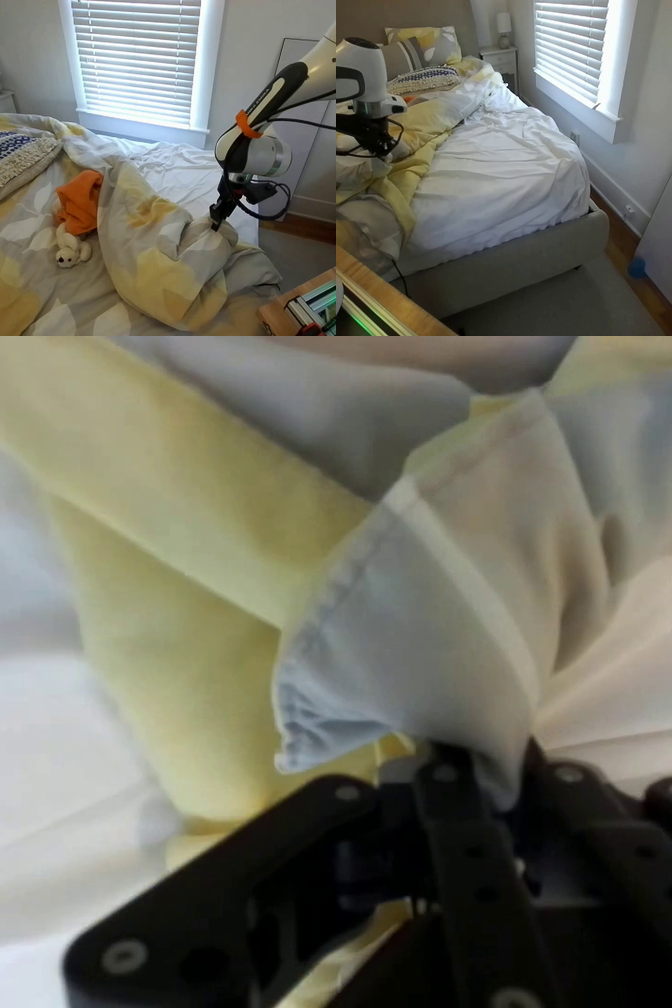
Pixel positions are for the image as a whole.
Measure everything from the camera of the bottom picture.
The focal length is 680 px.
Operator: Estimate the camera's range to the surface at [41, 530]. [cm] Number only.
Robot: 24.6
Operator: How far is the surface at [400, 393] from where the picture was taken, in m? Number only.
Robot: 0.198
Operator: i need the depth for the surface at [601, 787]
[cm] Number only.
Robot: 12.4
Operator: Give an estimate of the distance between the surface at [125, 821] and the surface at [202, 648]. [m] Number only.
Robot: 0.105
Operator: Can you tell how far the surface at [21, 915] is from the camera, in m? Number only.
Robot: 0.288
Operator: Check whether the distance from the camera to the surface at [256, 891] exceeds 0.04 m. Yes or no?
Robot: Yes.
